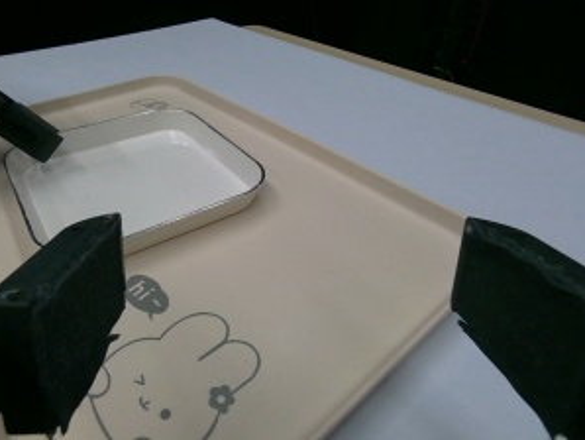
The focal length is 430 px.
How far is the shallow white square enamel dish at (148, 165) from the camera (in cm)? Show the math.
Actual size ~ 15.7 cm
Edge pixels: (25, 217), (232, 143)
Size in pixels = sqrt((232 - 25)**2 + (217 - 143)**2) = 220 px
Depth = focal length * actual size / size in pixels = 430 * 15.7 / 220 = 30.7 cm
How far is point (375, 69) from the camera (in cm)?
51.9
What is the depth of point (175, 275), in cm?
24.0
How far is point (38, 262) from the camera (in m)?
0.07
